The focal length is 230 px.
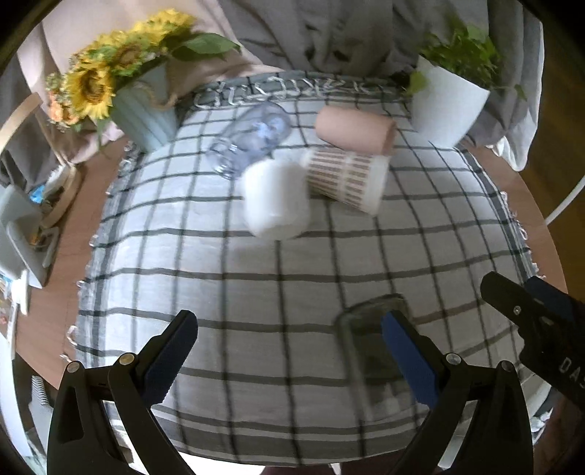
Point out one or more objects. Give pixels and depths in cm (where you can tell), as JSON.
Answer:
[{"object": "checked paper cup", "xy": [346, 181], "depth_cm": 21.7}, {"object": "clear smoky glass cup", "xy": [369, 340]}, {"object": "white cup", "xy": [274, 199], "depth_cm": 20.0}, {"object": "pink cup", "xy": [355, 132], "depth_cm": 25.6}, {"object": "sunflower vase", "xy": [144, 115], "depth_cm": 27.2}, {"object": "clear plastic cup", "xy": [251, 137]}]

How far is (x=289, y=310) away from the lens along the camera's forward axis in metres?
0.21

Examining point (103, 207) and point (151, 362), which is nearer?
point (151, 362)

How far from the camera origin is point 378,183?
0.20 metres

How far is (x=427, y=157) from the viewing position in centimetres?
30.0

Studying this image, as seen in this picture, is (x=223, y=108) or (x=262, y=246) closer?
(x=262, y=246)

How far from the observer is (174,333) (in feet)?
0.27

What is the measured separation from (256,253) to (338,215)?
0.341 feet

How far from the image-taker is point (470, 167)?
0.29 m

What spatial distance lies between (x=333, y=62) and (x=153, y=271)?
0.51 m

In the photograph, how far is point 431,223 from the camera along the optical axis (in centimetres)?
24.4

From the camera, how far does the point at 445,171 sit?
0.28 meters

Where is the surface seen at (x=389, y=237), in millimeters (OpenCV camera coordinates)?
(113, -12, 238)

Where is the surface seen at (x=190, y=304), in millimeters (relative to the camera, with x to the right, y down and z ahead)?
(-105, 59, 216)

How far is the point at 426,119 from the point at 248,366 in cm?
45.3

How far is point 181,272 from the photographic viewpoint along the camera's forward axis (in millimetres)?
233

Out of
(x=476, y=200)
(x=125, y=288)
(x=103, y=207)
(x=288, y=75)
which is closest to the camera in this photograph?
(x=125, y=288)
